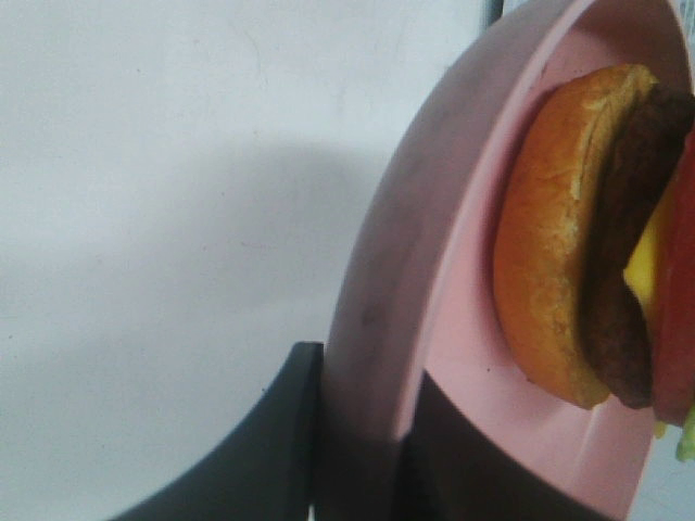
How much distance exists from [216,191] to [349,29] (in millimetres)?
124

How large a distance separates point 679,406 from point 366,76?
0.257 metres

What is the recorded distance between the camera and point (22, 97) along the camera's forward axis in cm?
20.6

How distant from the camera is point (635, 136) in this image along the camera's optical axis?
13.0cm

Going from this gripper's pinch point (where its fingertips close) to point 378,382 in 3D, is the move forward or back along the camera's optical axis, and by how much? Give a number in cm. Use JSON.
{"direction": "back", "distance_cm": 4.1}

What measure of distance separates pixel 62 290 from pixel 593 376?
202 mm

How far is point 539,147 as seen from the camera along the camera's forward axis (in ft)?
0.449

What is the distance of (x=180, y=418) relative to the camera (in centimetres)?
27.9

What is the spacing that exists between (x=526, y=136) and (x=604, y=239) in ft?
0.112

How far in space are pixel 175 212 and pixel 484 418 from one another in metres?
0.170

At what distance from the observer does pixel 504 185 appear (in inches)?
5.68

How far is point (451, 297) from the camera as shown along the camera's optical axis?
5.40 inches

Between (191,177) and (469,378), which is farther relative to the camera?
(191,177)

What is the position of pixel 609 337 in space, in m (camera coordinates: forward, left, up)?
(0.126, -0.061, -0.023)

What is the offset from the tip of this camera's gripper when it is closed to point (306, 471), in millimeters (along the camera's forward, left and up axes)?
(-37, 6, -4)

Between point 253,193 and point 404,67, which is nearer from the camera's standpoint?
point 253,193

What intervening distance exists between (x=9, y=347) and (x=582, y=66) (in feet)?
0.747

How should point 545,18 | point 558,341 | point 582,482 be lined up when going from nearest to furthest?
point 545,18, point 558,341, point 582,482

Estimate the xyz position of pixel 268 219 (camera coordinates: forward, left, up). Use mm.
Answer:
(295, 43, 11)

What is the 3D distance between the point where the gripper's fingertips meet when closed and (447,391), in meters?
0.034

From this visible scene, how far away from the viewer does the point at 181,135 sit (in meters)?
0.252

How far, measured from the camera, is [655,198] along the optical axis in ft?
0.407

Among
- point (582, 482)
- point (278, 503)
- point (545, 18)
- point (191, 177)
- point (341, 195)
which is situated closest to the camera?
point (278, 503)

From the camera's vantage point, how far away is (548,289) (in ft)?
0.430

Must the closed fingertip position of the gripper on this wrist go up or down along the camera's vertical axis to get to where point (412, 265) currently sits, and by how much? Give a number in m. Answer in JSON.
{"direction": "up", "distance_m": 0.028}

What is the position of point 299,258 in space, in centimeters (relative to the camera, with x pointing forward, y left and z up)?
(31.6, 2.8, -1.1)
